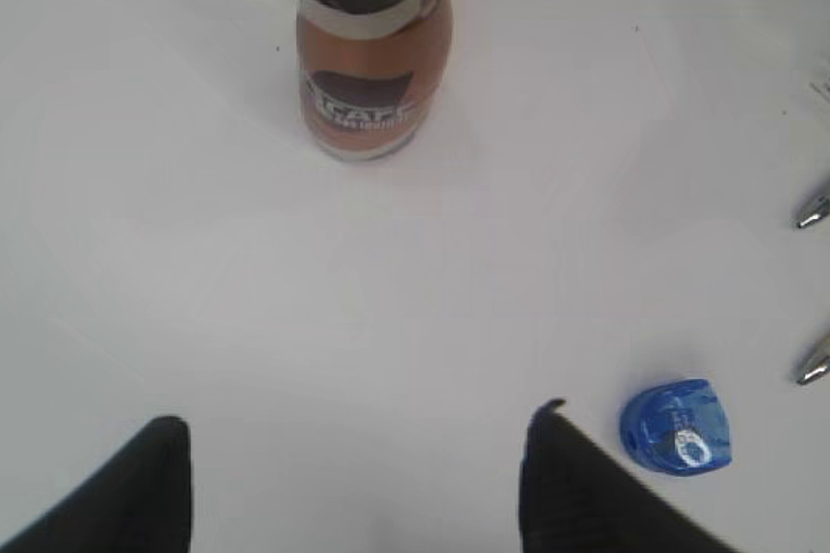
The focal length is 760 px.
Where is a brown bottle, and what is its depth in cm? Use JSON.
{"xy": [376, 17], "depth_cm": 23.4}
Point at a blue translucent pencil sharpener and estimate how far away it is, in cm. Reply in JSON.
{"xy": [675, 426], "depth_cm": 31.0}
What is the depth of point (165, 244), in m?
0.337
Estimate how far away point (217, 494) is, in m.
0.321
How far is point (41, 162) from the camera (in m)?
0.342
